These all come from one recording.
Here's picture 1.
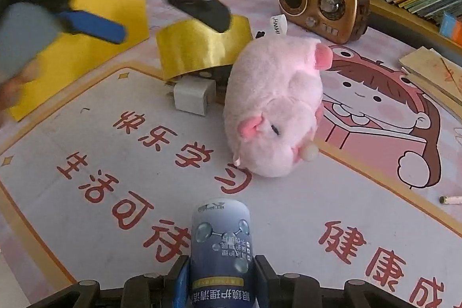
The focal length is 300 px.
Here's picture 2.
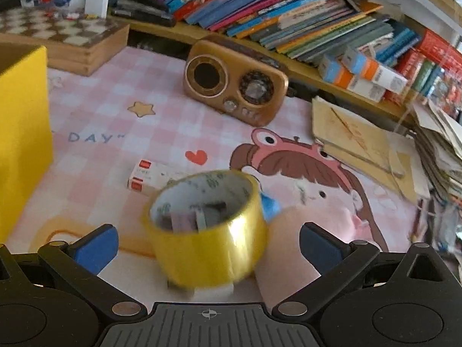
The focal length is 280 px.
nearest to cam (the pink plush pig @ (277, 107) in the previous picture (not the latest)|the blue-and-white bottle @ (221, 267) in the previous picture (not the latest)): the blue-and-white bottle
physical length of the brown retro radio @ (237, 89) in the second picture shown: 13.8 centimetres
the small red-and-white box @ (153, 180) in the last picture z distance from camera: 25.0 centimetres
